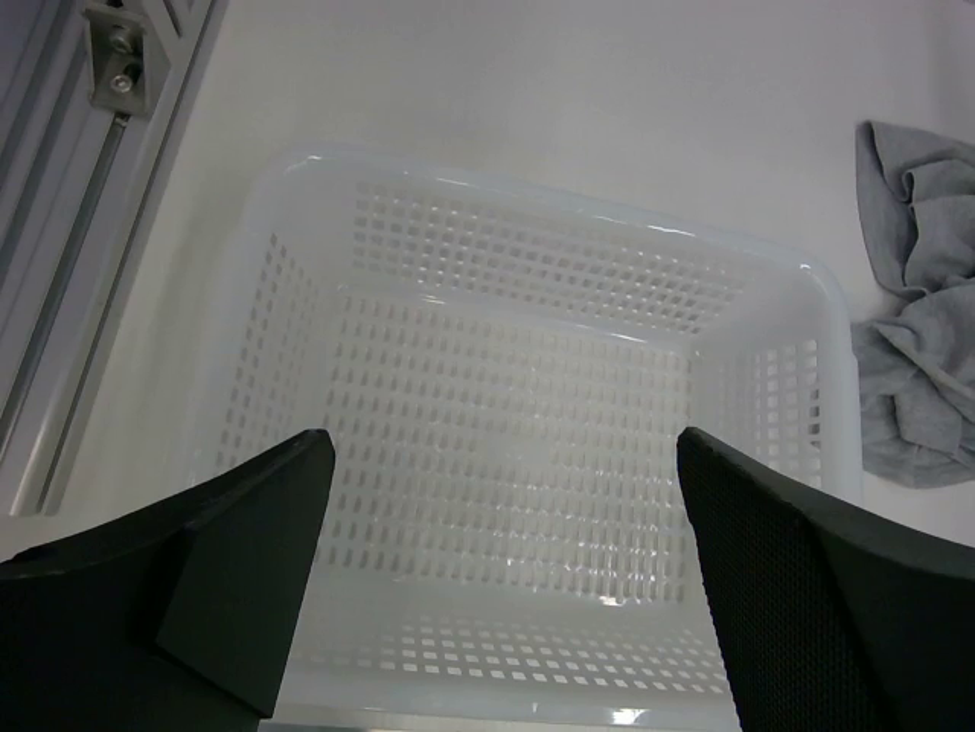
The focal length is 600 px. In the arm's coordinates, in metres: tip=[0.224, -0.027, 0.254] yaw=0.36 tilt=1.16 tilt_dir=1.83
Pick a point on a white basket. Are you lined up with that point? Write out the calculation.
White basket: pixel (503, 346)
Where the gripper would land if it went straight down: (418, 500)
Error right in the image: about 0.054 m
Error up in the image: about 0.104 m
Image right, in the arm's axes = (cos(yaw), sin(yaw)) = (cos(0.36), sin(0.36)) = (0.936, 0.352)
Image up, in the arm's axes = (-sin(yaw), cos(yaw)) = (-0.352, 0.936)
Move = error right * image right + error up * image up = 0.054 * (0.936, 0.352) + 0.104 * (-0.352, 0.936) = (0.014, 0.116) m
Goal = tip + move = (0.224, -0.027) + (0.014, 0.116) = (0.238, 0.089) m
Length of the move = sqrt(0.014^2 + 0.116^2) = 0.117 m
Lined up (within 0.02 m)? 0.117 >= 0.02, so no
